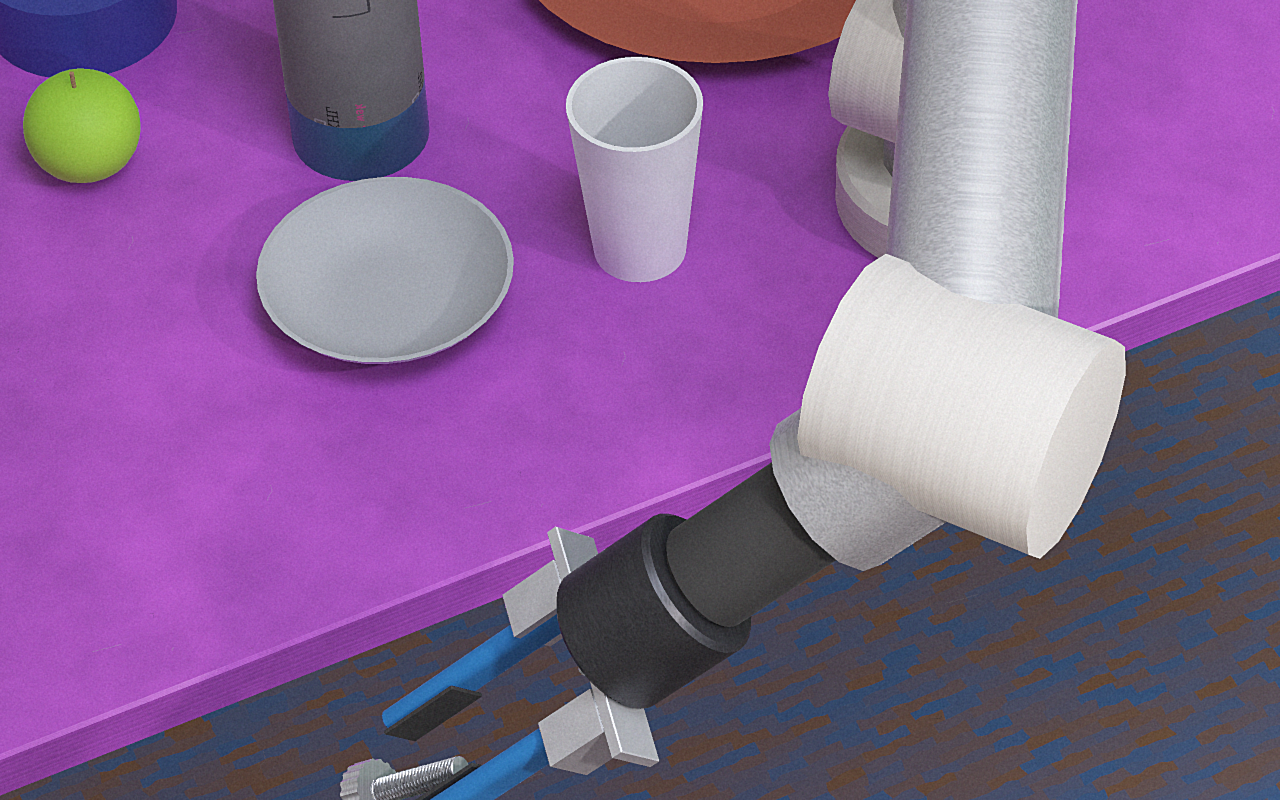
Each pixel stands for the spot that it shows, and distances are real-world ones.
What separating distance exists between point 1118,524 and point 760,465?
42.86 inches

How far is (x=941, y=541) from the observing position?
9.360ft

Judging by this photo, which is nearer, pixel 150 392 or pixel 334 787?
pixel 150 392

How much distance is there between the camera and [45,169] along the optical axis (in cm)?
194.5

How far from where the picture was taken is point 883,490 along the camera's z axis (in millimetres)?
1379

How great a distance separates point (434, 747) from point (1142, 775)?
53.5 cm

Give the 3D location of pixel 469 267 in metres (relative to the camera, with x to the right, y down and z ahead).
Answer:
(-0.090, -0.070, 1.902)

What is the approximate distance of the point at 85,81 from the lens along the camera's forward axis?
193.4cm

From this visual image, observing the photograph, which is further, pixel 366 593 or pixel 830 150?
pixel 830 150

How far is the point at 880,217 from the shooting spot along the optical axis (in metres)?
1.884

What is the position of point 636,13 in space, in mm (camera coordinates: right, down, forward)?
(-2, -219, 2033)

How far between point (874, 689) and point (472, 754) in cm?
31.2

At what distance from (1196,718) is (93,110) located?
1149mm

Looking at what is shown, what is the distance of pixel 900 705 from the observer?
2746 millimetres

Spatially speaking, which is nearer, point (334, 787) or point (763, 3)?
point (763, 3)

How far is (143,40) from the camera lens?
6.633 feet

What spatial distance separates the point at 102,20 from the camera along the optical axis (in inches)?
78.47
